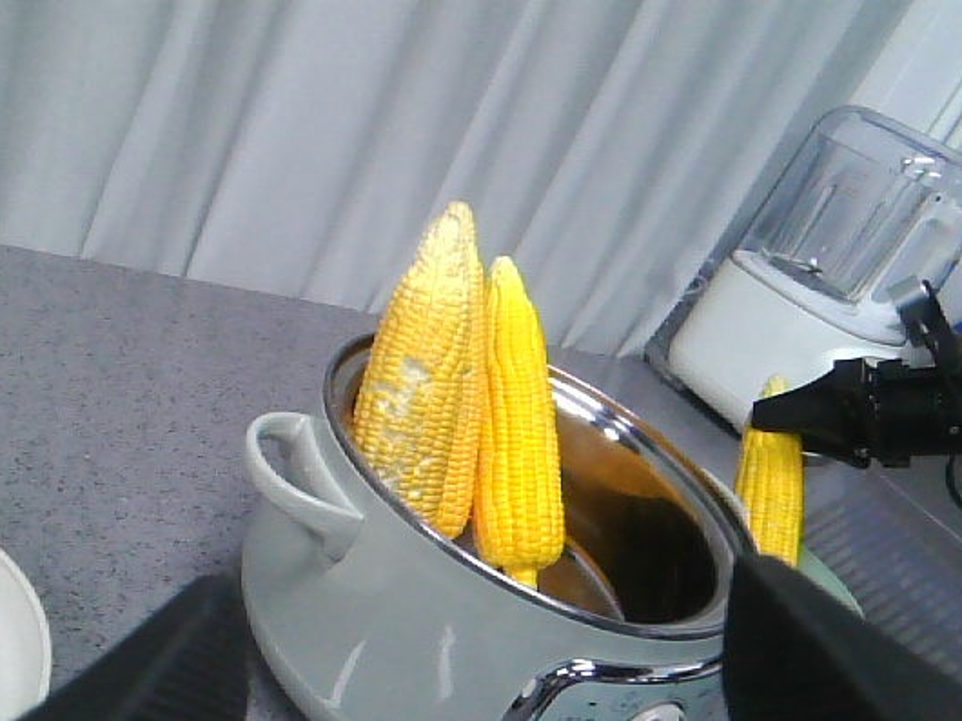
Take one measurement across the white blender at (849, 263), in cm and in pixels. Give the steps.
Actual size ≈ 35.2 cm
Edge pixels: (739, 427), (933, 140)
Apparent size = √((933 − 739)² + (427 − 140)²) = 346 px
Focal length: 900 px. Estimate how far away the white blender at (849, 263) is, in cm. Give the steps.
Depth = focal length × actual size ÷ apparent size = 900 × 35.2 ÷ 346 = 91.6 cm
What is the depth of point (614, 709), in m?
0.36
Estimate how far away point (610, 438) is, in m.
0.54
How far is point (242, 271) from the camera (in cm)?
77.9
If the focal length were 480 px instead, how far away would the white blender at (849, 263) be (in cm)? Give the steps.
Depth = focal length × actual size ÷ apparent size = 480 × 35.2 ÷ 346 = 48.8 cm
